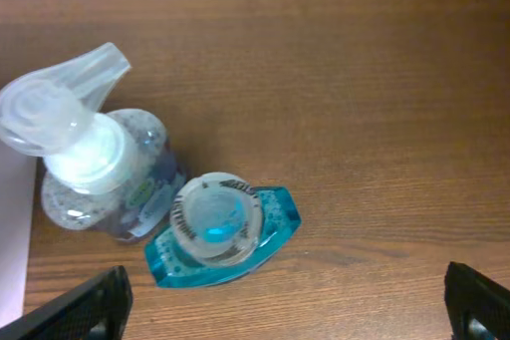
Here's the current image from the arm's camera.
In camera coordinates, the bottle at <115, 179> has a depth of 16.8 centimeters.
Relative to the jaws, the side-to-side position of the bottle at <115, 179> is 8.6 centimeters left.
